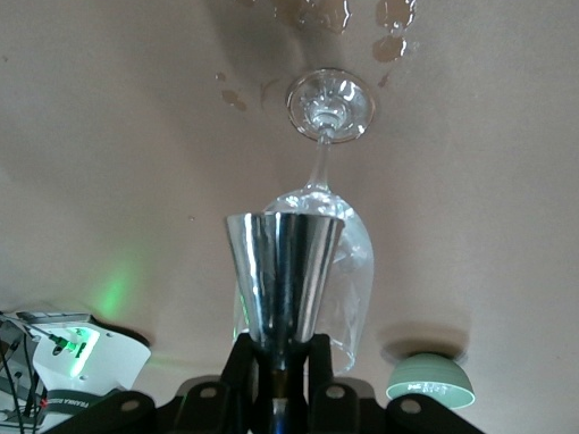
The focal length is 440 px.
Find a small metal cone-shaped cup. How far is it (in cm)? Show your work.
Location: (282, 250)
Opposite edges: (284, 213), (284, 369)
Apparent size = 369 - 213 = 156 px
True size: about 5.0 cm
Depth = focal length * true size / apparent size = 440 * 5.0 / 156 = 14.1 cm
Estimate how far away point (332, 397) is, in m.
0.116
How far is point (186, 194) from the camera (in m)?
0.450
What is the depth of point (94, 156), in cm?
42.0
